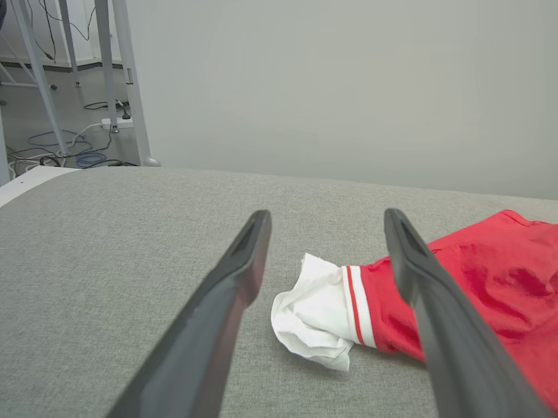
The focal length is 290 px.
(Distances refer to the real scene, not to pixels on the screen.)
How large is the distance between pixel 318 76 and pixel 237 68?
0.557 feet

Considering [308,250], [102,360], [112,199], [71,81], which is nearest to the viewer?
[102,360]

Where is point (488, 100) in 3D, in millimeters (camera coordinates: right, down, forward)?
(453, -238, 559)

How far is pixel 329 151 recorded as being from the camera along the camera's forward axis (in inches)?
26.75

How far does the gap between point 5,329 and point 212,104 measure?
0.538 meters

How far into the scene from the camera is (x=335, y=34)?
1.777 ft

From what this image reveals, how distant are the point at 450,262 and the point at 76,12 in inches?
115.07

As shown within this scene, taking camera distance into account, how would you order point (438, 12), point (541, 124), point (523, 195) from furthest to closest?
point (523, 195), point (541, 124), point (438, 12)

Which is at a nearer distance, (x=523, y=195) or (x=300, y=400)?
(x=300, y=400)

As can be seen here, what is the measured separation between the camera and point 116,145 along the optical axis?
1.397 m

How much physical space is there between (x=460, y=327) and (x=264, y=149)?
2.196 ft

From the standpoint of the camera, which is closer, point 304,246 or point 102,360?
point 102,360

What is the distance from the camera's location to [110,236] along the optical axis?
1.066 feet

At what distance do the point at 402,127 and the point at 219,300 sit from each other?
2.154 ft

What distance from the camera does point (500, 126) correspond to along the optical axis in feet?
1.917

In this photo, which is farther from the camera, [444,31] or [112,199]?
[444,31]

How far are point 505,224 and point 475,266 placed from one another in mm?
149

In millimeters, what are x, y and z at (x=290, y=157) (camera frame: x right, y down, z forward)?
(27, -128, 701)

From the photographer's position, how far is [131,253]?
303mm

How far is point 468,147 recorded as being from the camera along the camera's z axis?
0.621 meters

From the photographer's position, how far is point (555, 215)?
0.422 m

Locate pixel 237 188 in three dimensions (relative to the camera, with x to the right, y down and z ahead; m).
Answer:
(-0.058, -0.030, 0.424)

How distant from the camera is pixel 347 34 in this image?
538 mm
